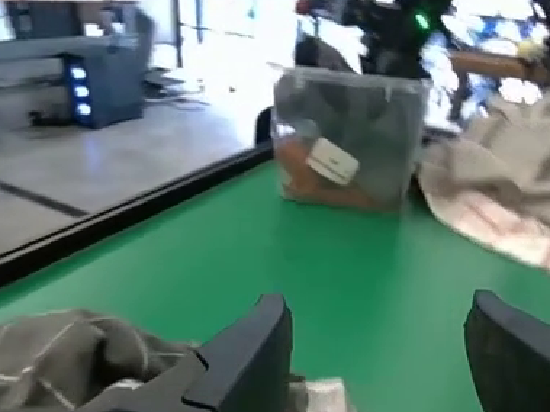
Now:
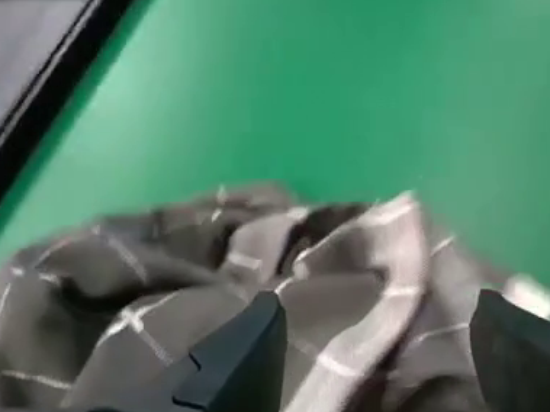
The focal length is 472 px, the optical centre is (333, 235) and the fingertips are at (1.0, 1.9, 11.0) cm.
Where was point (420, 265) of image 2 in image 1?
out of view
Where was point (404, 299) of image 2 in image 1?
out of view
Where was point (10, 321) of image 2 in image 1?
[65, 347]
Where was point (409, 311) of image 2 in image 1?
out of view
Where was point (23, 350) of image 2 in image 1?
[61, 369]
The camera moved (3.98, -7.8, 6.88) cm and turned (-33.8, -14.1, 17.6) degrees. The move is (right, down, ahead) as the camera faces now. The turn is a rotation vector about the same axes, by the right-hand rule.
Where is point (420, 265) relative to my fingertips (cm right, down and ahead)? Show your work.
Same point in image 1: out of view, so can't triangulate
Depth by eye ≈ 17.6 cm
Right of the camera = (x - centre x) · depth / focal length = (420 - 333) · 17.6 / 472 = 3.2 cm
Down from the camera = (y - centre y) · depth / focal length = (265 - 235) · 17.6 / 472 = 1.1 cm
From the fingertips = (right, down, depth) - fingertips = (3.2, 1.1, 17.6) - (1.0, 1.9, 11.0) = (2.2, -0.8, 6.6) cm
Would closing now pinch that exact spot? no
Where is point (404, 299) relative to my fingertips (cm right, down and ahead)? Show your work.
Same point in image 1: out of view, so can't triangulate
Depth by eye ≈ 17.0 cm
Right of the camera = (x - centre x) · depth / focal length = (404 - 333) · 17.0 / 472 = 2.6 cm
Down from the camera = (y - centre y) · depth / focal length = (299 - 235) · 17.0 / 472 = 2.3 cm
From the fingertips = (right, down, depth) - fingertips = (2.6, 2.3, 17.0) - (1.0, 1.9, 11.0) = (1.6, 0.4, 6.0) cm
Would closing now pinch that exact spot? no
